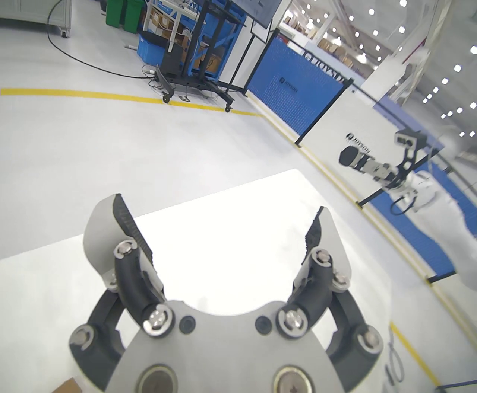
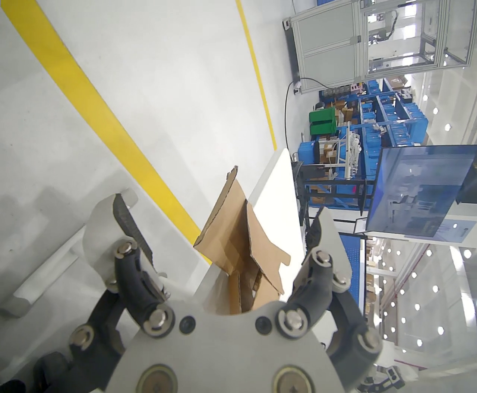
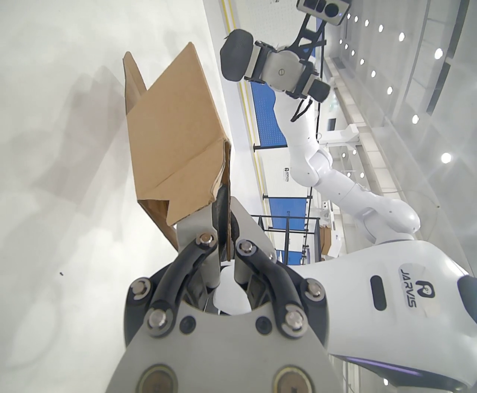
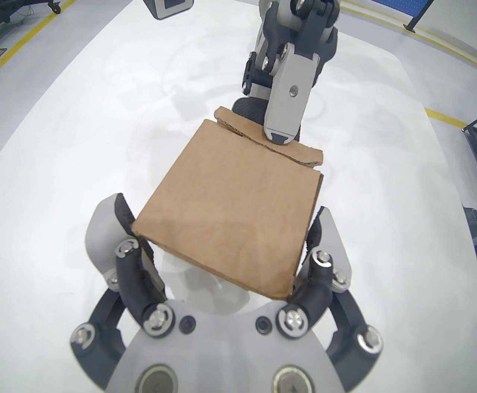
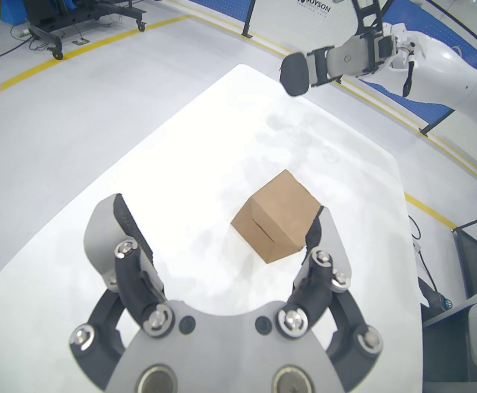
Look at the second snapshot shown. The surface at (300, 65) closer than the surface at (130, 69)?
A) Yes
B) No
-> B)
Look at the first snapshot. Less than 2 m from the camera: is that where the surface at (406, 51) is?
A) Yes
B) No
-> B)
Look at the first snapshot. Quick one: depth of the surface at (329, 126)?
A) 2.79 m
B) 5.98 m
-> A)
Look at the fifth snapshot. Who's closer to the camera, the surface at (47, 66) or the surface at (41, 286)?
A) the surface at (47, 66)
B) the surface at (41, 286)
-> B)
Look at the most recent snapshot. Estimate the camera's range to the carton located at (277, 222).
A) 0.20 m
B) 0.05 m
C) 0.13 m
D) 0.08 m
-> A)
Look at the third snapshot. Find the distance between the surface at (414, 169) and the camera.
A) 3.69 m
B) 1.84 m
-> A)
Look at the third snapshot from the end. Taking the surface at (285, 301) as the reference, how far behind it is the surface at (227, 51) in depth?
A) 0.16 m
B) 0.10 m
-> A)
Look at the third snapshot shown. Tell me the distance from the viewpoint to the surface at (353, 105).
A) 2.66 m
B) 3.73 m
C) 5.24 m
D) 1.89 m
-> C)
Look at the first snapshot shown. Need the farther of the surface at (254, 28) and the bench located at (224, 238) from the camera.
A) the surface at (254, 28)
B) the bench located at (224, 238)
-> A)
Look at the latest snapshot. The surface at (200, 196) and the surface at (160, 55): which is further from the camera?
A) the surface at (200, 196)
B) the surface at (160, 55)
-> B)
